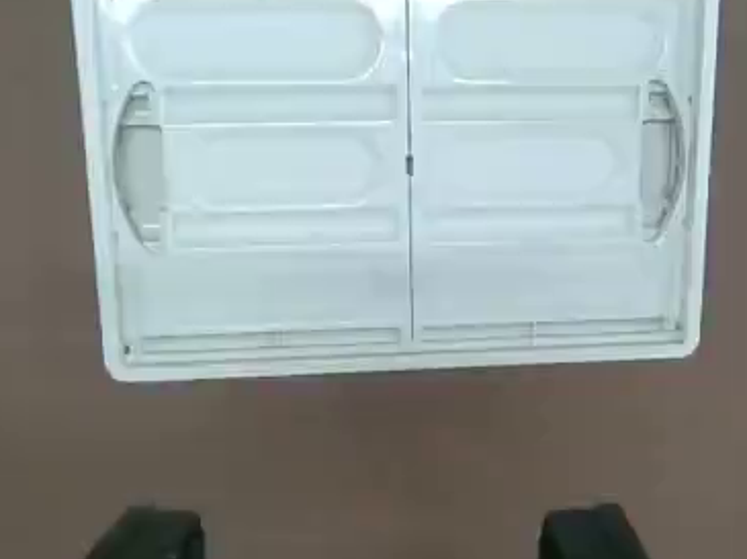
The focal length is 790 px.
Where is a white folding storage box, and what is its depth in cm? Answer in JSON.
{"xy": [369, 156], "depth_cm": 53.2}
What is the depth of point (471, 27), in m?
0.52
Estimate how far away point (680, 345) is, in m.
0.57
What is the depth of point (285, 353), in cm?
54.8
